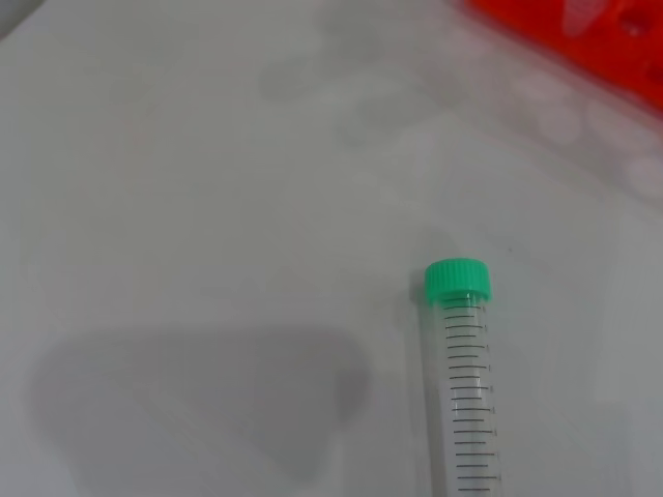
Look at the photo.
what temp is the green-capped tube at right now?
Can't tell its temperature from a photo.

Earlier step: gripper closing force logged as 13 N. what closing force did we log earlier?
The logged closing force was 13 N.

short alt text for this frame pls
Capped graduated tube on a pale surface

Pixel x=399, y=119 — depth, in meters?
Approximately 0.250 m.

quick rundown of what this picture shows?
A clear graduated tube with a green screw cap lies on a pale surface, with part of a red object with holes at the top right and soft shadows around.

how far away is pixel x=456, y=227 from the rack located at x=622, y=41
I need it in meters.
Approximately 0.097 m.

